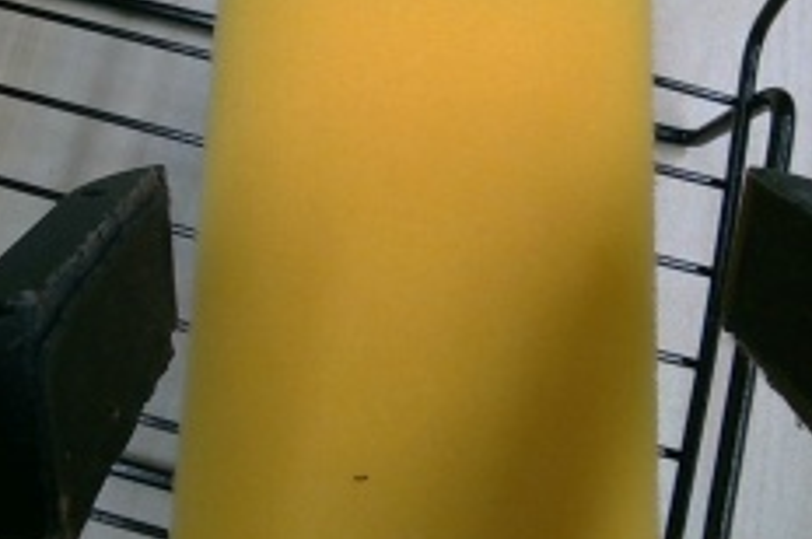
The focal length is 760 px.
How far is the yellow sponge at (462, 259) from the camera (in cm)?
11.3
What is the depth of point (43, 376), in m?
0.065
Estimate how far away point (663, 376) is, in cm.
17.5
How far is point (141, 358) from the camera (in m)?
0.085
